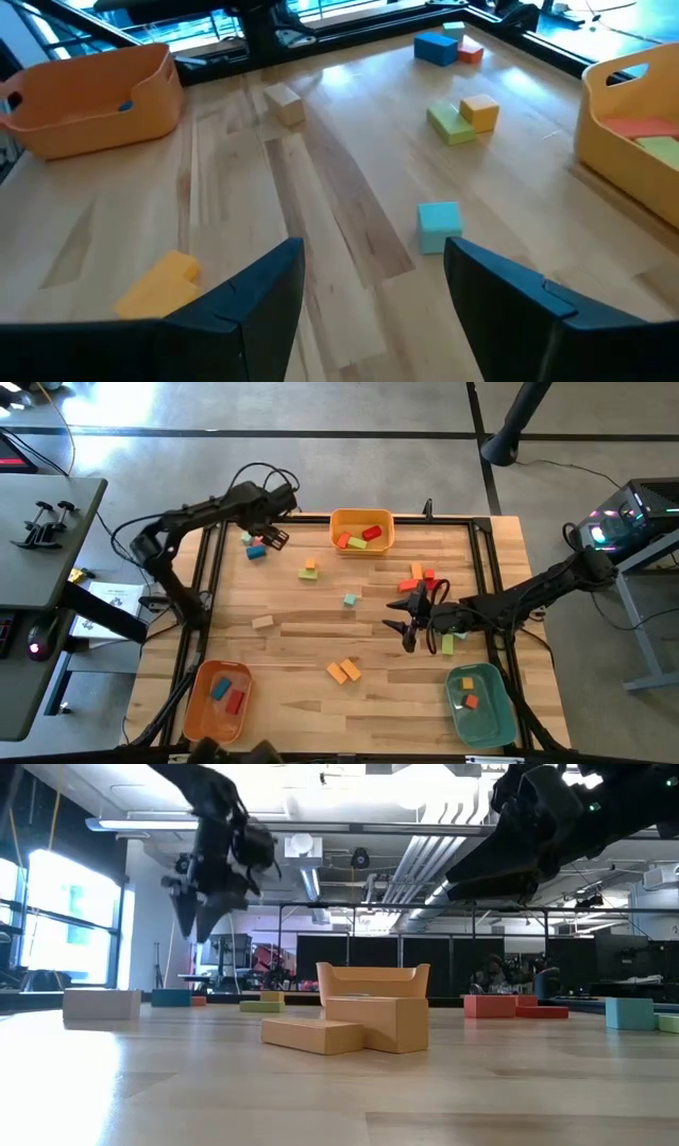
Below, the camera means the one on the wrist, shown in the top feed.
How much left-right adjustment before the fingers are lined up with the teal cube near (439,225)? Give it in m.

Right 0.058 m

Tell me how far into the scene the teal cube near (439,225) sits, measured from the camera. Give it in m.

Around 0.254 m

